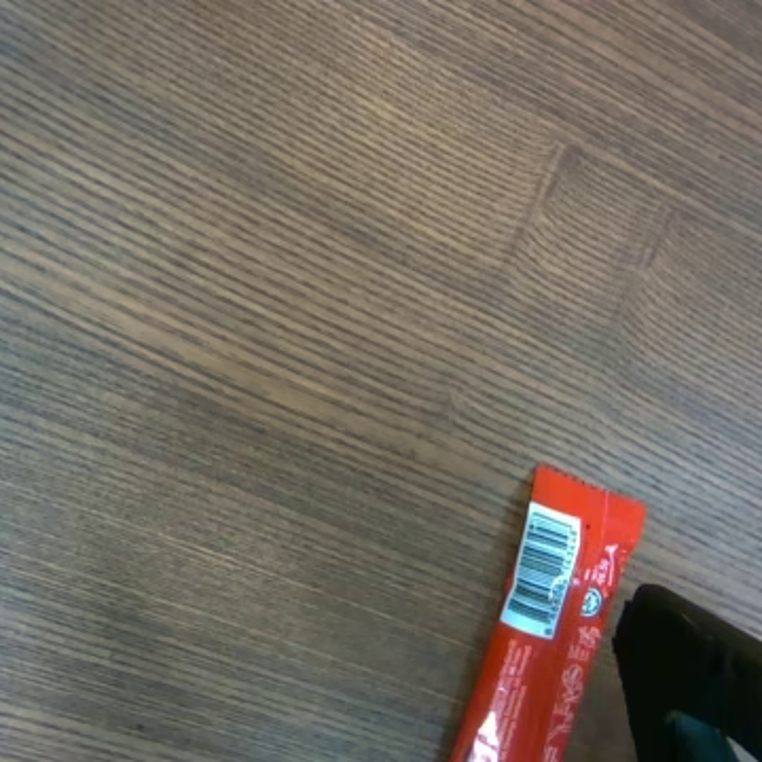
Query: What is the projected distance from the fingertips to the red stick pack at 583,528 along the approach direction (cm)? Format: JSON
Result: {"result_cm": 7.7}
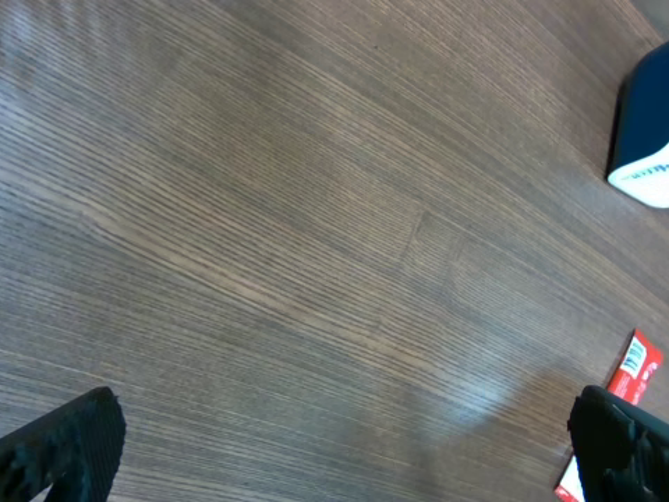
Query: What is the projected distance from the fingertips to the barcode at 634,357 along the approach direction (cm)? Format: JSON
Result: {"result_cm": 23.2}
